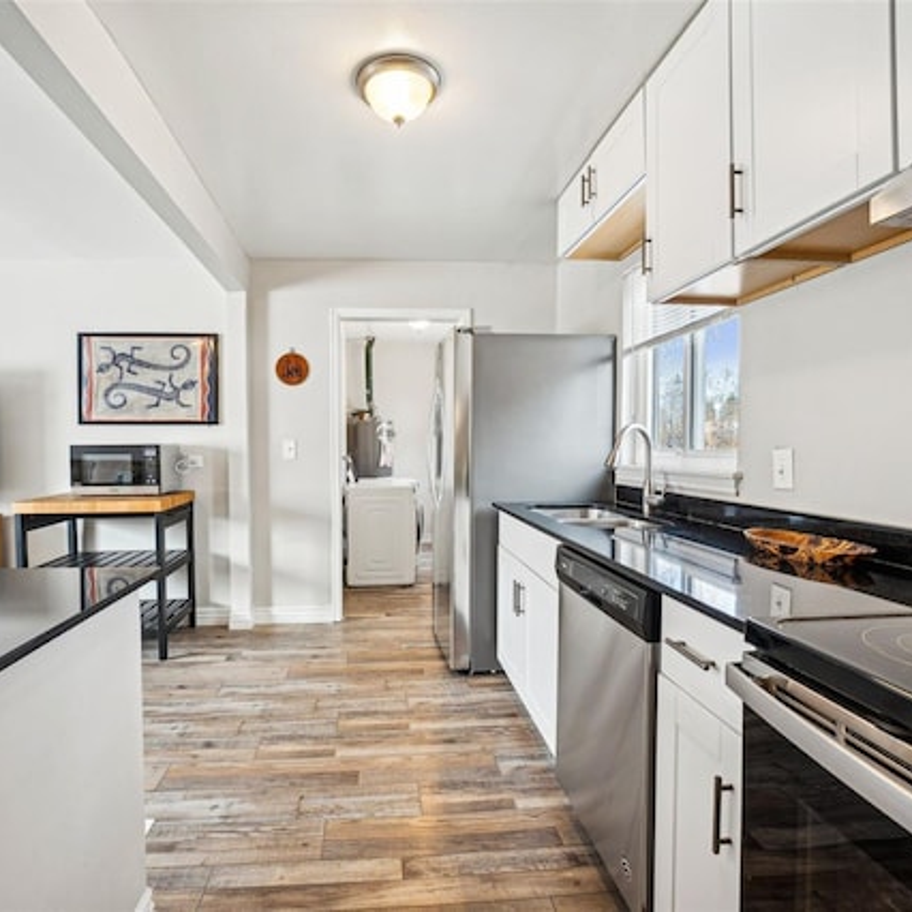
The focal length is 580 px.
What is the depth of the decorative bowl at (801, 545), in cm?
137.8
